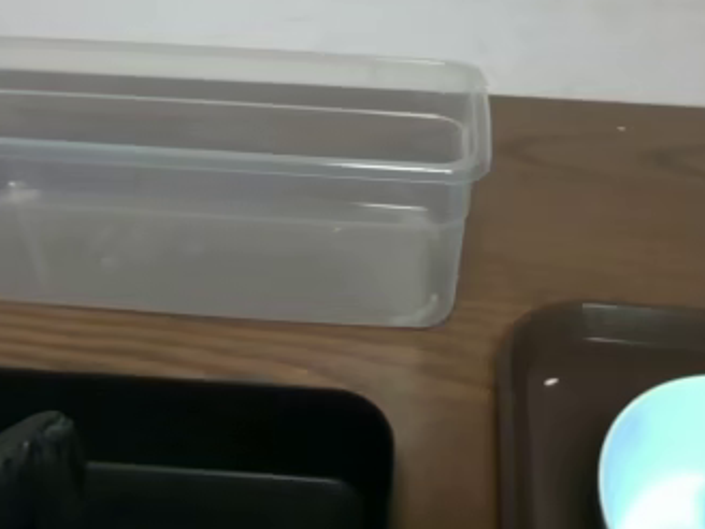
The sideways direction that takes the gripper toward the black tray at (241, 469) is left.
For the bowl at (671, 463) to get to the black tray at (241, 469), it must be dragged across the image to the left.
